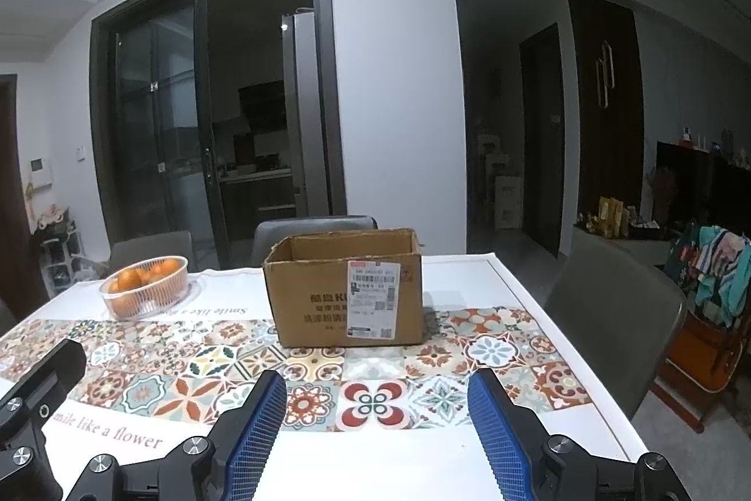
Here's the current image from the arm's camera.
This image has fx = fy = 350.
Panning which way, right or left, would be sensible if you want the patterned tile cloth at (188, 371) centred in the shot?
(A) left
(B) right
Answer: A
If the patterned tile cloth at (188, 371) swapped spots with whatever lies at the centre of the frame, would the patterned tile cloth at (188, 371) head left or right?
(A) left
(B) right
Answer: B
